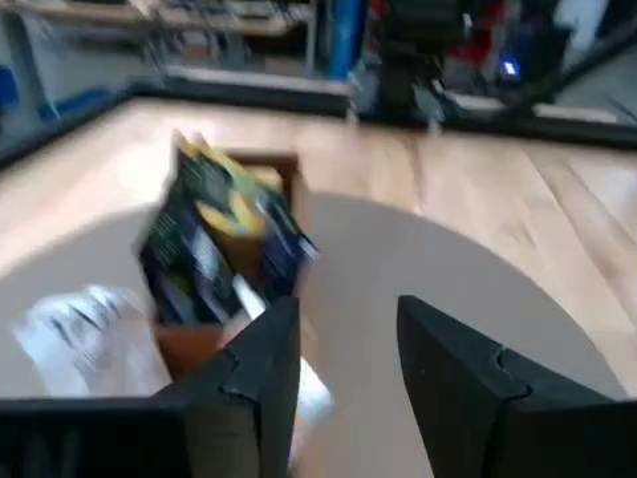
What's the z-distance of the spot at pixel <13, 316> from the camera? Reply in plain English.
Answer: From the viewpoint of this photo, the spot at pixel <13, 316> is 24.5 cm away.
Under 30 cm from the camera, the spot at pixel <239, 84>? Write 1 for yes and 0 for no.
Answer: 0
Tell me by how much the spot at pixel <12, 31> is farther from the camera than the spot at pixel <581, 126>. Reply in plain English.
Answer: The spot at pixel <12, 31> is more remote from the camera than the spot at pixel <581, 126> by 160.4 cm.
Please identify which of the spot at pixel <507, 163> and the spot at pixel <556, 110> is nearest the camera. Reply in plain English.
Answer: Comparing how far the spot at pixel <507, 163> and the spot at pixel <556, 110> are from the camera, the nearer is the spot at pixel <507, 163>.
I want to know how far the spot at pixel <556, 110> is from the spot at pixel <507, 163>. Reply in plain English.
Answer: In the real scene, the spot at pixel <556, 110> and the spot at pixel <507, 163> are separated by 20.9 cm, point to point.
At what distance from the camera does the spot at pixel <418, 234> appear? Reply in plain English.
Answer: The spot at pixel <418, 234> is at a depth of 35.2 cm.
